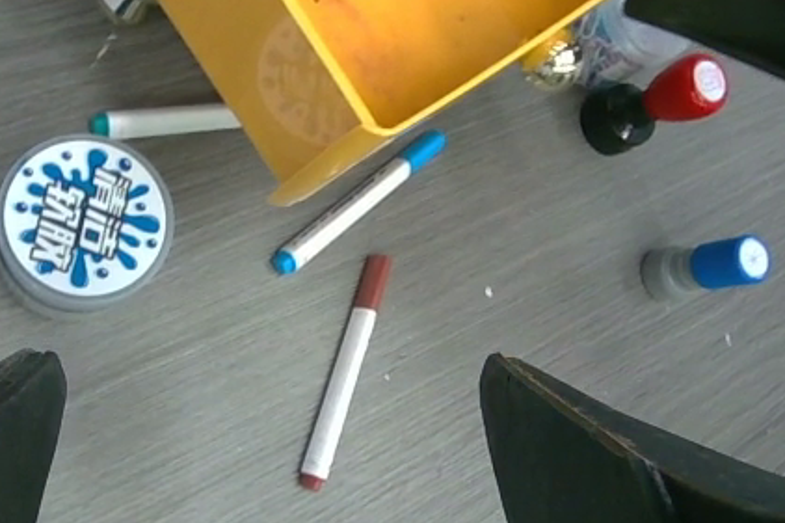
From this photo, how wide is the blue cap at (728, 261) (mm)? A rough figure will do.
26 mm
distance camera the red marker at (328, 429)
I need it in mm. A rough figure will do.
353 mm
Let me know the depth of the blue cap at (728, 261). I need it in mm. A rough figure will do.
400 mm
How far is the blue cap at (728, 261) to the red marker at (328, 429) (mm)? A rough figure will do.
243 mm
